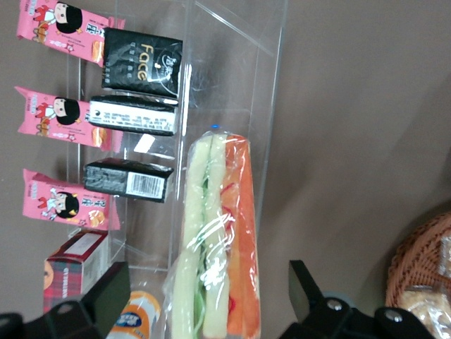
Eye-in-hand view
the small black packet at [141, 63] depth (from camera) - 24cm.
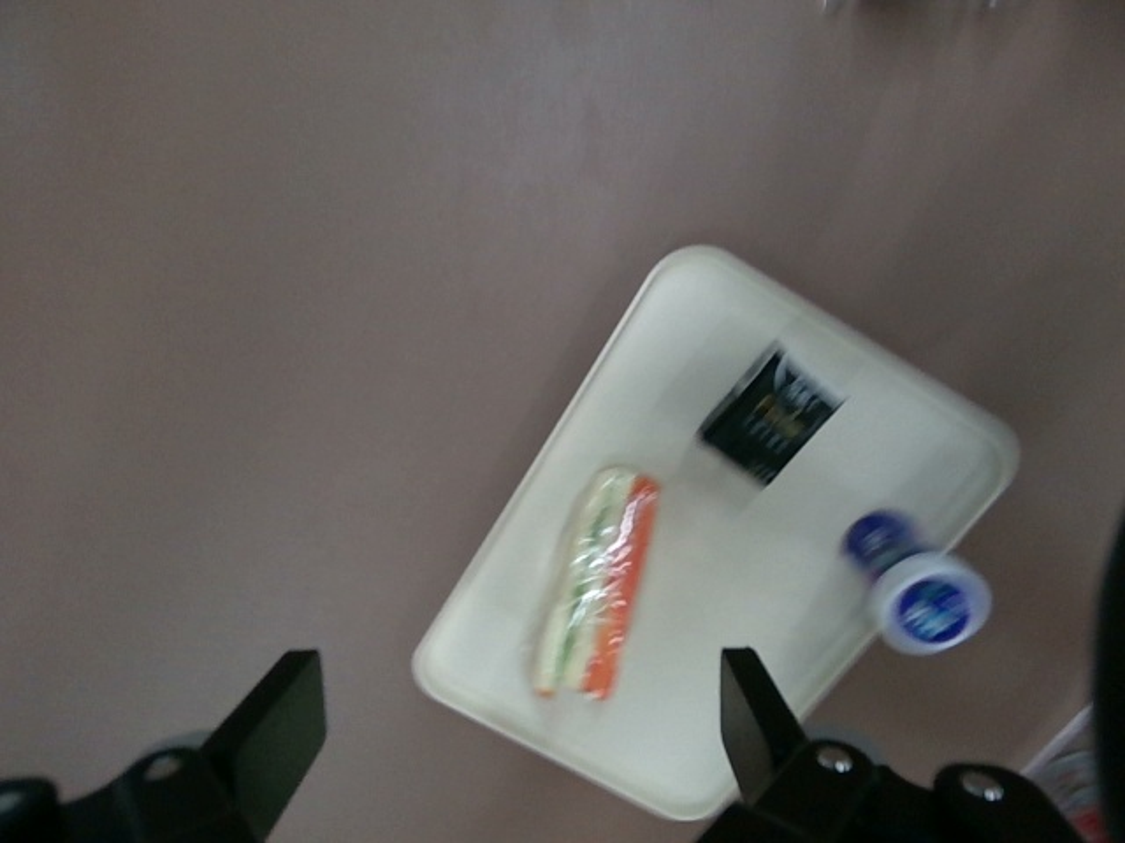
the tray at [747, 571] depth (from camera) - 46cm.
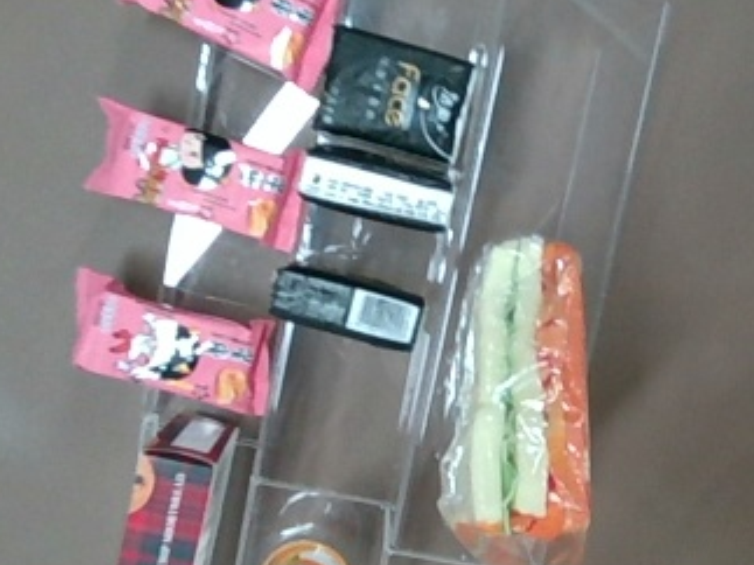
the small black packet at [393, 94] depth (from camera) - 44cm.
